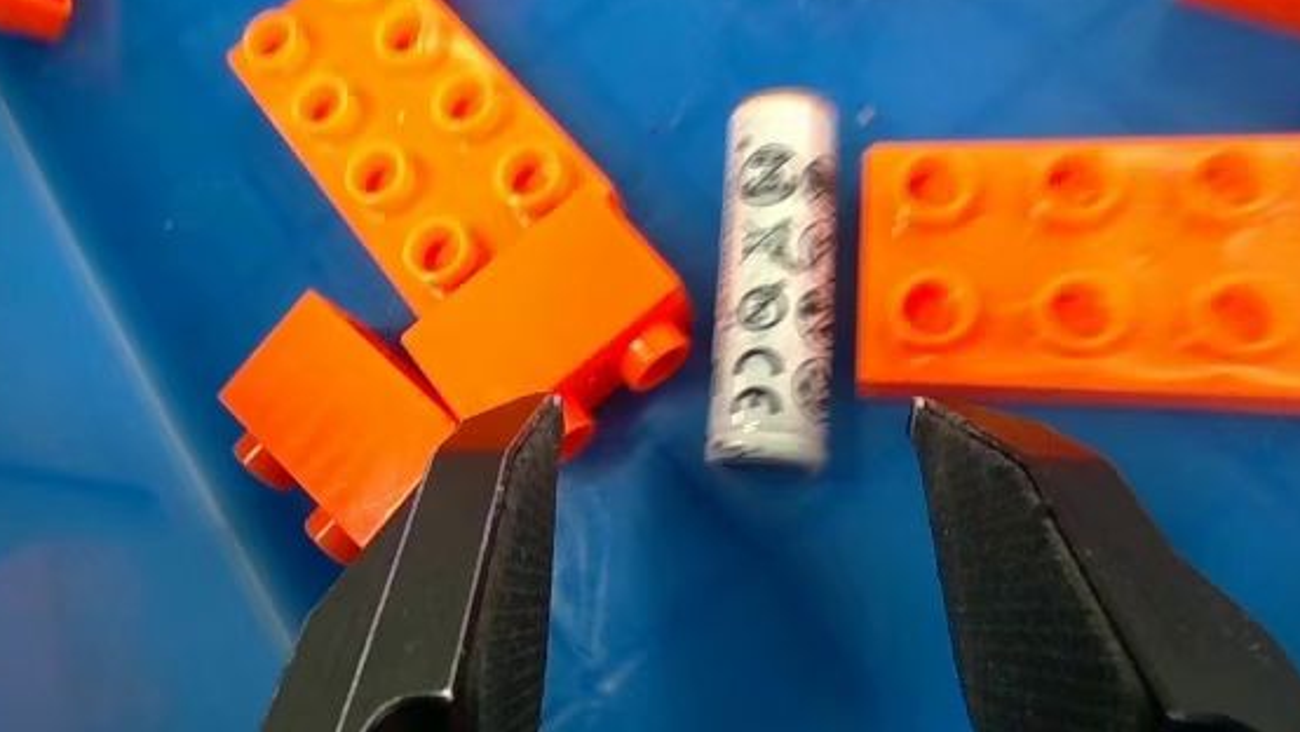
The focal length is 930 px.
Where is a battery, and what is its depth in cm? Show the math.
Location: (775, 310)
Endpoints: (720, 274), (834, 281)
Span in the image = sqrt((834 - 720)^2 + (281 - 274)^2) = 114 px
Actual span: about 1.4 cm
Depth = focal length * actual span / span in the image = 930 * 1.4 / 114 = 11.4 cm
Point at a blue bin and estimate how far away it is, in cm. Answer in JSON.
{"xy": [90, 224], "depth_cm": 15.3}
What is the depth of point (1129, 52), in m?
0.122
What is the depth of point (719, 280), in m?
0.126
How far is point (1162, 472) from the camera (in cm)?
10.3
